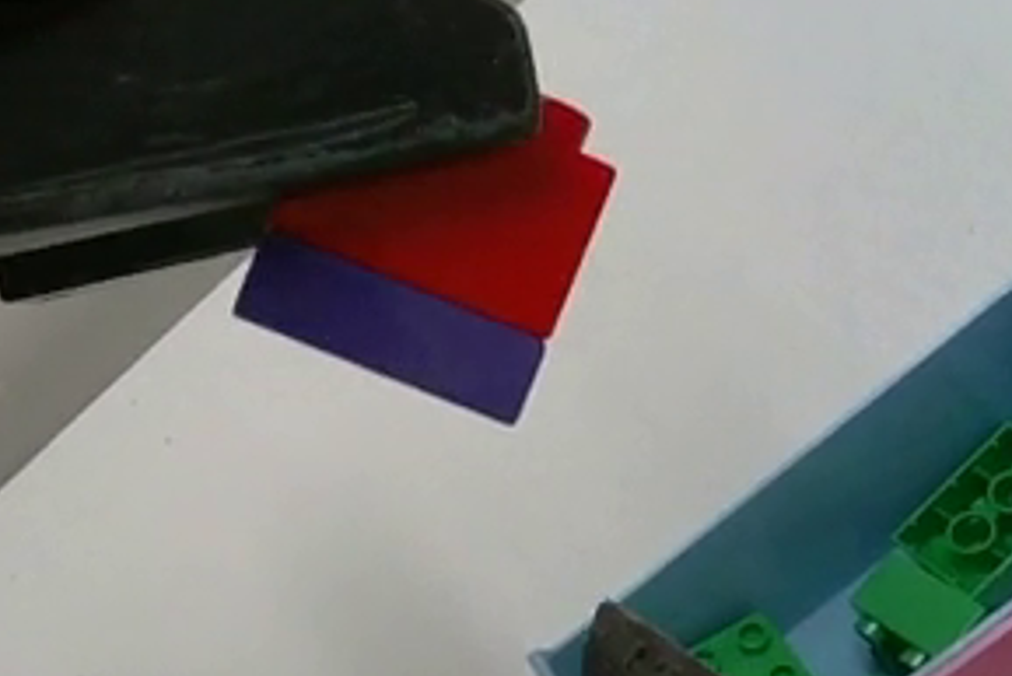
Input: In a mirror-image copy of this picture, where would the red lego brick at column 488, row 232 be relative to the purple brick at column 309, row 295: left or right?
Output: Left.
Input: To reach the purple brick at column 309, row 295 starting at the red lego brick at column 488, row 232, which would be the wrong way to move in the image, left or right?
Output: Right.
